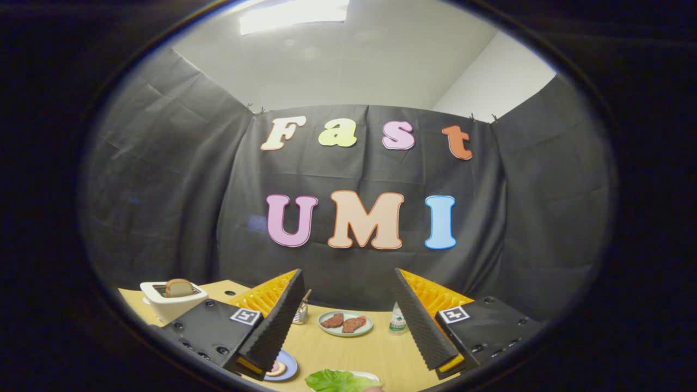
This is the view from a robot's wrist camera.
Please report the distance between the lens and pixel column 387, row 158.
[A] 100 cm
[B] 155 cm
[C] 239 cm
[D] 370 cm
[A] 100 cm
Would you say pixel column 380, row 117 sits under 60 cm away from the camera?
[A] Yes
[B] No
[B] No
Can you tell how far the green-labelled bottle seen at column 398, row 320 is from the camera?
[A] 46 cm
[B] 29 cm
[A] 46 cm
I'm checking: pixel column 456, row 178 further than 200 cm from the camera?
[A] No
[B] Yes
[A] No
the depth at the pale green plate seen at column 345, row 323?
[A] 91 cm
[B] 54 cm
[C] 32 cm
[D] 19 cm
[B] 54 cm
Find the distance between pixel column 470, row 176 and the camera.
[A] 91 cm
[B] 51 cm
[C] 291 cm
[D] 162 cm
[A] 91 cm
